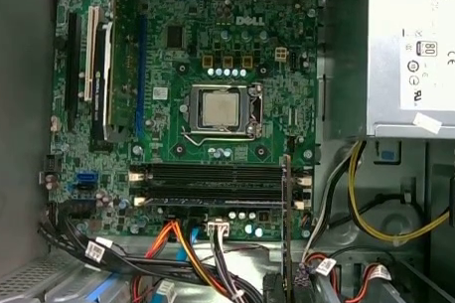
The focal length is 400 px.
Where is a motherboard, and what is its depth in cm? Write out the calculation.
Position in the image: (185, 103)
Edges: (53, 97), (315, 118)
Apparent size = √((315 - 53)² + (118 - 97)²) = 263 px
Real size ≈ 24.2 cm
Distance from the camera = focal length · real size / apparent size = 400 · 24.2 / 263 = 36.8 cm
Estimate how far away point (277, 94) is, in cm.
36.4
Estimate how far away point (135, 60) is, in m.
0.339
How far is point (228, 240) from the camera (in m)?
0.364
